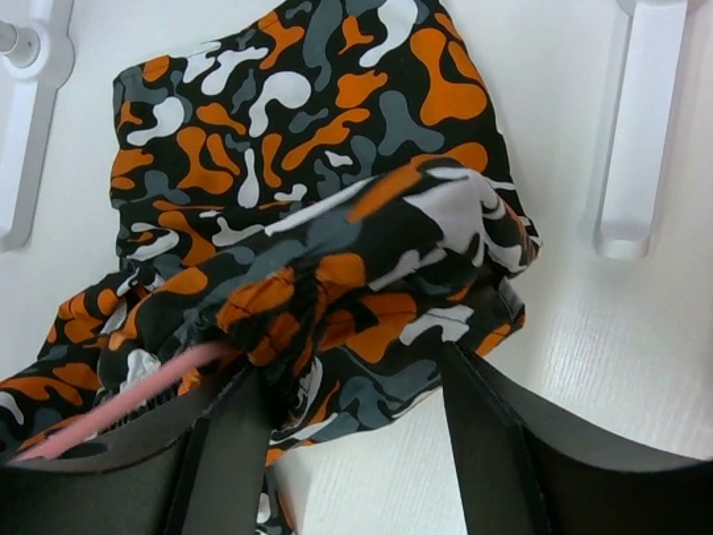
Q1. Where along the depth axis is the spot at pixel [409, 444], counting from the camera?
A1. 36.1 cm

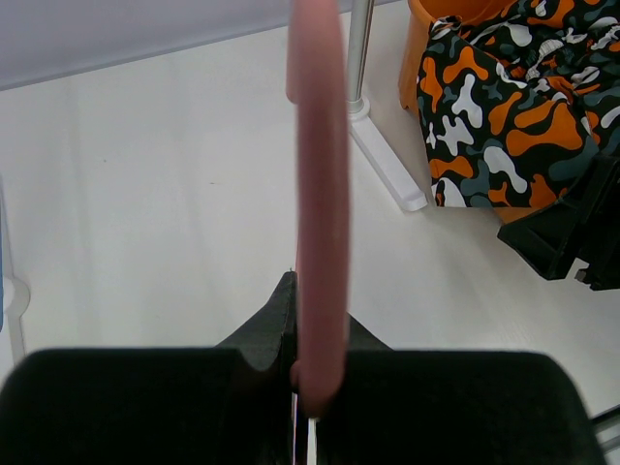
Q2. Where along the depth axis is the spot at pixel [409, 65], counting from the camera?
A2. 50.9 cm

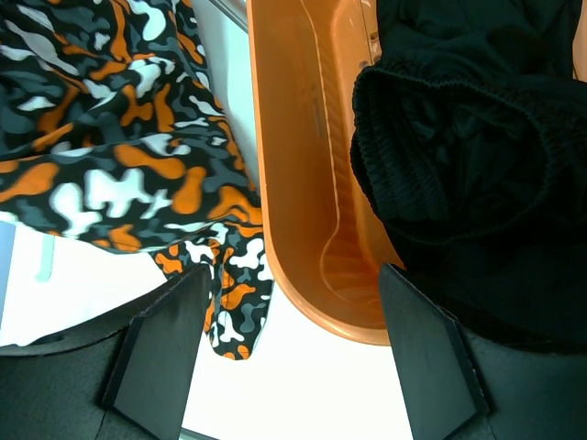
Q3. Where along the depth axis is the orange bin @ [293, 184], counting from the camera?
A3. 26.2 cm

